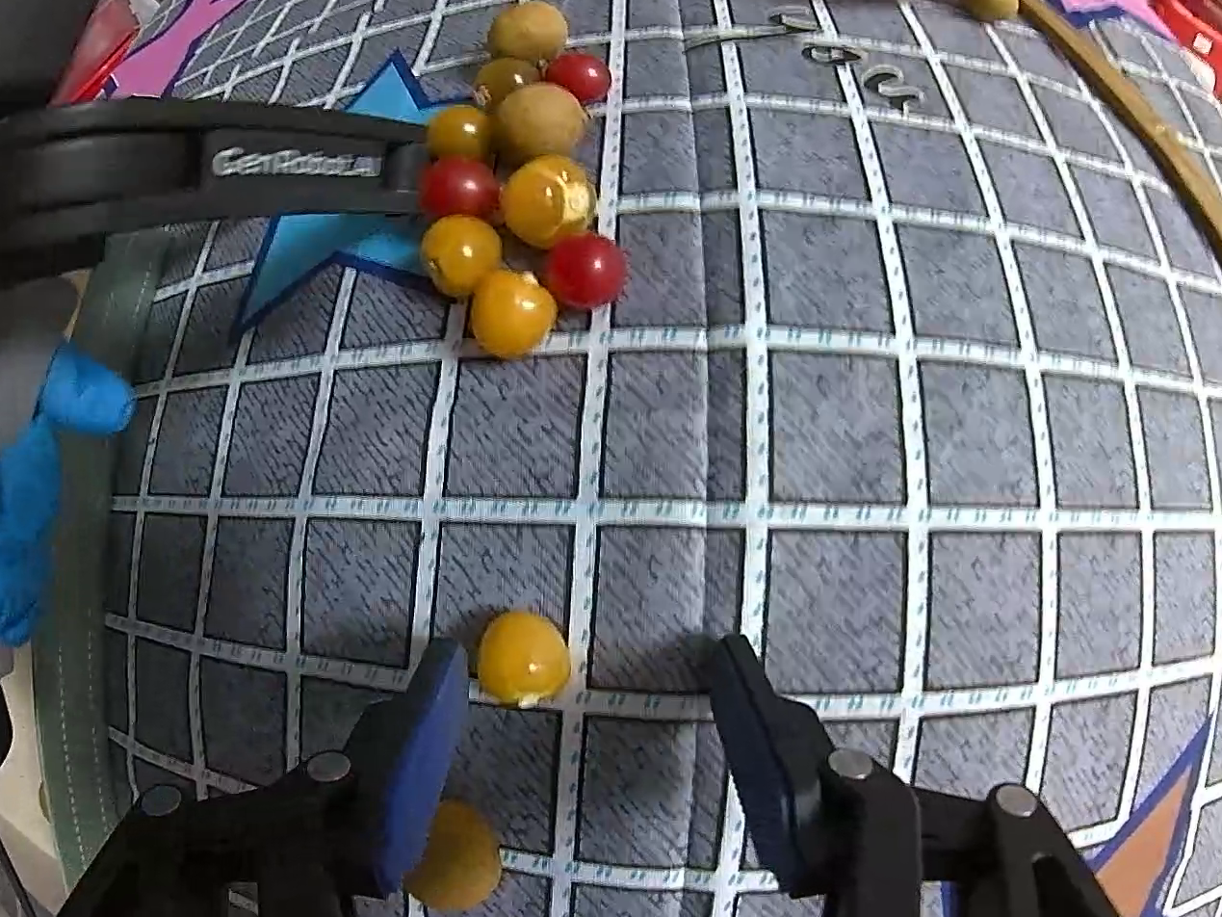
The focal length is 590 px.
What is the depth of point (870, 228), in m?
0.137
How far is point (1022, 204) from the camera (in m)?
0.130
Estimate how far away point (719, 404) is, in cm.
13.6
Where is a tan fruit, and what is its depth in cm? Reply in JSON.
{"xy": [455, 856], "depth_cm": 11.1}
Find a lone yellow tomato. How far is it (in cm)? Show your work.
Position in the image: (522, 658)
Edge pixels: (520, 707), (528, 611)
Size in the image = sqrt((528 - 520)**2 + (707 - 611)**2) = 96 px
Actual size ~ 2.1 cm
Distance = focal length * actual size / size in the image = 590 * 2.1 / 96 = 12.9 cm
